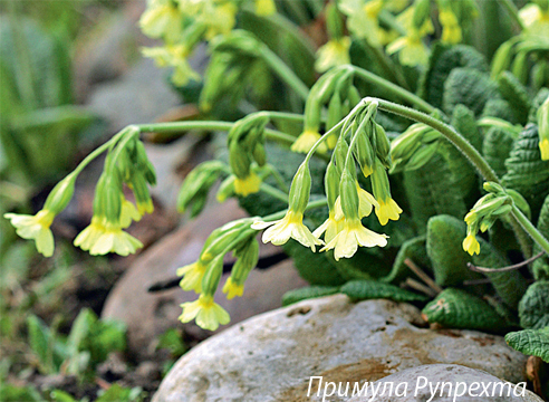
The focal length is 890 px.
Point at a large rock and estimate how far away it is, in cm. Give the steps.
Pixel: (169, 300)
Edges: (104, 309), (289, 260)
Apparent size = √((289 − 104)² + (309 − 260)²) = 191 px
True size ≈ 11.7 cm
Distance = focal length × true size / apparent size = 890 × 11.7 / 191 = 54.5 cm
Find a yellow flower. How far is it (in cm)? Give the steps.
Pixel: (288, 230)
Edges: (252, 225), (321, 240)
Apparent size = √((321 − 252)² + (240 − 225)²) = 71 px
True size ≈ 2.7 cm
Distance = focal length × true size / apparent size = 890 × 2.7 / 71 = 33.8 cm
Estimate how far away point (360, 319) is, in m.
0.405
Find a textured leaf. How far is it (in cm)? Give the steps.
Pixel: (463, 312)
Edges: (427, 304), (507, 325)
Apparent size = √((507 − 427)² + (325 − 304)²) = 83 px
True size ≈ 3.6 cm
Distance = focal length × true size / apparent size = 890 × 3.6 / 83 = 38.6 cm
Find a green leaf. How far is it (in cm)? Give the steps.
Pixel: (378, 292)
Edges: (342, 287), (426, 297)
Apparent size = √((426 − 342)² + (297 − 287)²) = 85 px
True size ≈ 3.9 cm
Distance = focal length × true size / apparent size = 890 × 3.9 / 85 = 40.8 cm
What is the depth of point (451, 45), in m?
0.464
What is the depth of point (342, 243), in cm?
32.6
